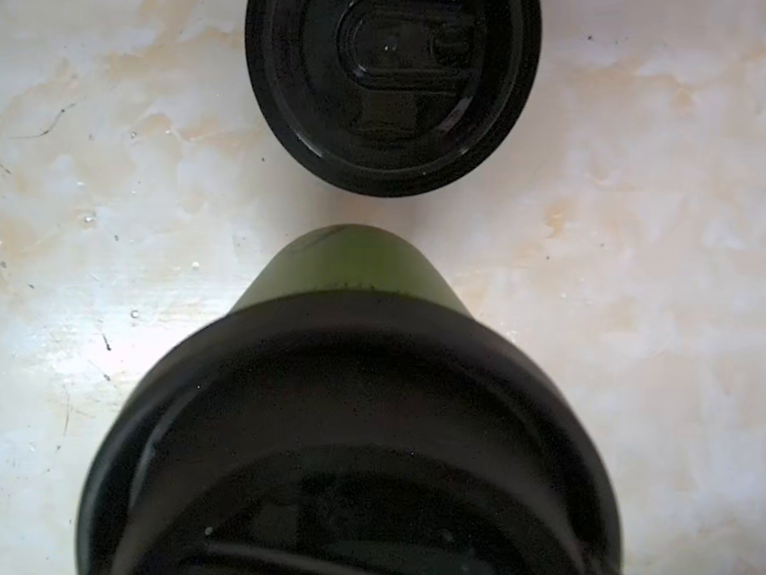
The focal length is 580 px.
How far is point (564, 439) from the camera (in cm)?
9.0
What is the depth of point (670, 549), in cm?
27.1
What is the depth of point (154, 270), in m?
0.233
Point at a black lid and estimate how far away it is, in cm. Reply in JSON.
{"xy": [391, 23], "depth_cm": 19.2}
